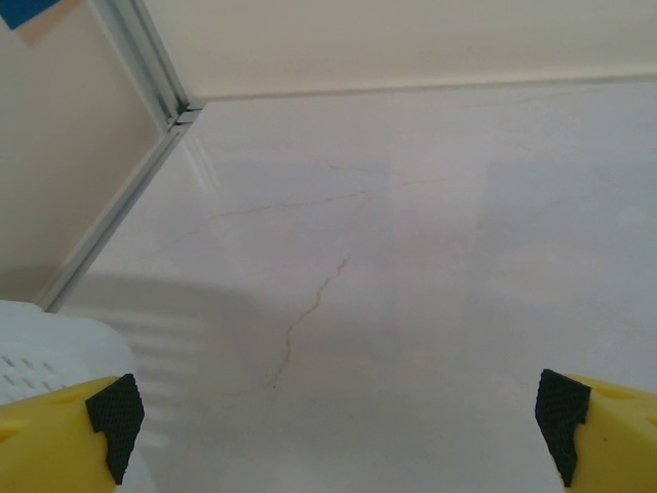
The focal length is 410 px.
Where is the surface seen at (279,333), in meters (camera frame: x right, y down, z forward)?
(-0.031, 0.055, 0.254)

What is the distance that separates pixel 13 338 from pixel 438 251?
23.4cm

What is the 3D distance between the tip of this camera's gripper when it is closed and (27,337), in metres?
0.131

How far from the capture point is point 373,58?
429mm

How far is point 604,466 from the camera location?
0.235ft

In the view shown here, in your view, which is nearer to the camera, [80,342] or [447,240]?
[80,342]

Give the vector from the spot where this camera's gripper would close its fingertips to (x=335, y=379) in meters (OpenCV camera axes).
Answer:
(0.002, 0.041, 0.134)

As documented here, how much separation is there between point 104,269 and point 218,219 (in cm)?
9.7

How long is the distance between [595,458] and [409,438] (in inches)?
5.50

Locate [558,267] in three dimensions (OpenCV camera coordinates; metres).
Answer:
(0.145, 0.014, 0.252)

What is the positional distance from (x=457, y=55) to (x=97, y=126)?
1.257ft

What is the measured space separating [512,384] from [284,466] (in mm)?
125

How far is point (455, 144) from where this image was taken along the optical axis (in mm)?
351

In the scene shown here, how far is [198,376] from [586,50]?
442mm

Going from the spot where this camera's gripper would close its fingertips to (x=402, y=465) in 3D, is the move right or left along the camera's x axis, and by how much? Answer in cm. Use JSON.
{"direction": "right", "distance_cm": 3.4}

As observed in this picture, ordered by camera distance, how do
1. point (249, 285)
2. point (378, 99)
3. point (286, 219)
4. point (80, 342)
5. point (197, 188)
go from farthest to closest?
1. point (378, 99)
2. point (197, 188)
3. point (286, 219)
4. point (249, 285)
5. point (80, 342)

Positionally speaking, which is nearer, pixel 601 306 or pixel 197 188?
pixel 601 306

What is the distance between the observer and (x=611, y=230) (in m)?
0.265

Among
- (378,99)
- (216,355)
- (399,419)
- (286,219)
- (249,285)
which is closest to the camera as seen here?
(399,419)

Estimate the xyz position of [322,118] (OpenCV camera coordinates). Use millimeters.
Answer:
(-6, -131, 414)

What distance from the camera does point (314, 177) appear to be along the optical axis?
35.2cm

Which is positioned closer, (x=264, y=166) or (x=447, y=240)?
(x=447, y=240)

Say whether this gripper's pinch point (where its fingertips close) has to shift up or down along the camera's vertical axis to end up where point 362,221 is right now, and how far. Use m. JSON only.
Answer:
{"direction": "up", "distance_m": 0.053}

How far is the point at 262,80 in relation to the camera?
47.6 cm

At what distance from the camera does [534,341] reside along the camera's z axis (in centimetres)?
22.3

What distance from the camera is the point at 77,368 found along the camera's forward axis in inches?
5.75

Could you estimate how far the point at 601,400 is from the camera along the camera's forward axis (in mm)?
74
